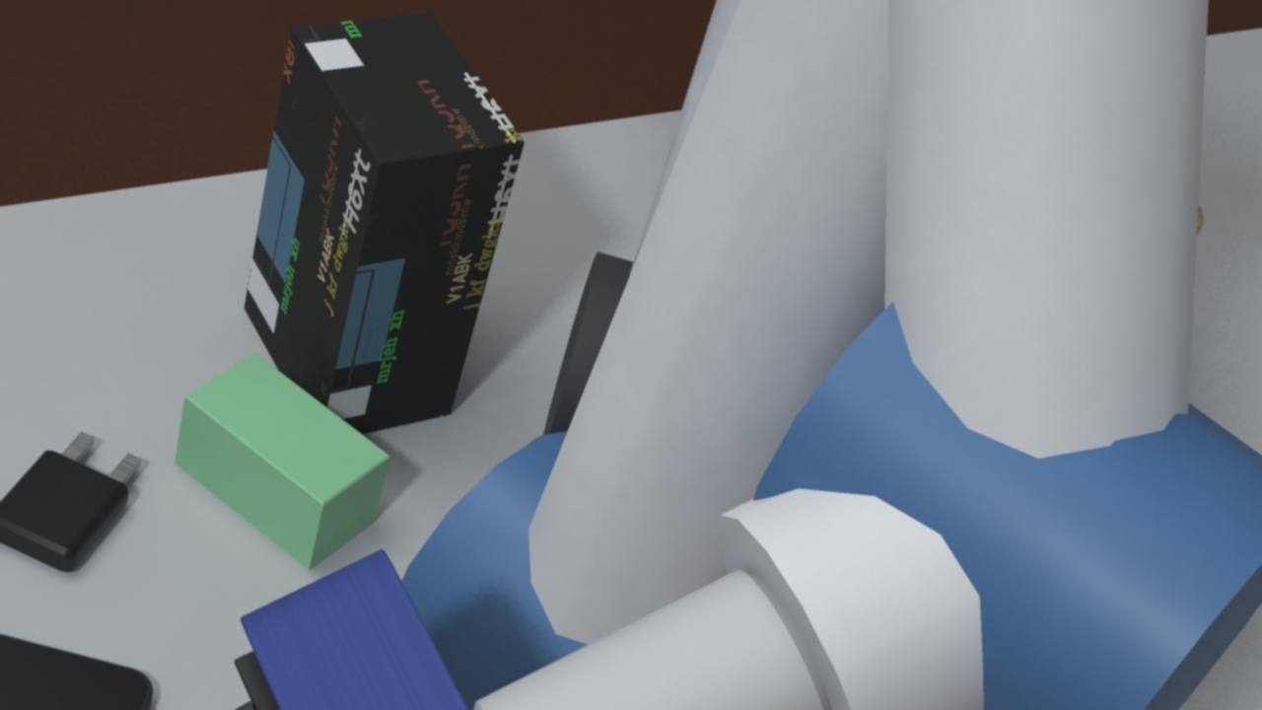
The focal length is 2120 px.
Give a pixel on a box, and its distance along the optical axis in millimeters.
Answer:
[281,460], 854 millimeters

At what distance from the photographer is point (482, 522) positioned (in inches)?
26.32

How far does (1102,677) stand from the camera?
1.590ft

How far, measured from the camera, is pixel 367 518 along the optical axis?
0.889m

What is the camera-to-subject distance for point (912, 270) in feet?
1.663

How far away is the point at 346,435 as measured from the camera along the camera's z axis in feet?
2.863

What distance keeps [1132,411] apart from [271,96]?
183.6cm

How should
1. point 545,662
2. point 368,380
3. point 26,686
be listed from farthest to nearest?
point 368,380 > point 26,686 > point 545,662

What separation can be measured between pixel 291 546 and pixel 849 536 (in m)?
0.416

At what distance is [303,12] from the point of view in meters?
2.363

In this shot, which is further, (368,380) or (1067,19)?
(368,380)

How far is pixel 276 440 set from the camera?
86.1 centimetres

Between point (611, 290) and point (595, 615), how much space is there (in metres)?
0.196

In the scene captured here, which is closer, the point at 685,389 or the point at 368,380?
the point at 685,389

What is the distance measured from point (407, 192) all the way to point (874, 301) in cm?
31.2

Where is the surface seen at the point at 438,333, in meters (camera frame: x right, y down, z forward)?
(-0.083, -0.009, 0.908)

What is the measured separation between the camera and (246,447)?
2.810ft

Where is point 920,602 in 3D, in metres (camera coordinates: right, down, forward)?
(0.068, 0.058, 0.496)
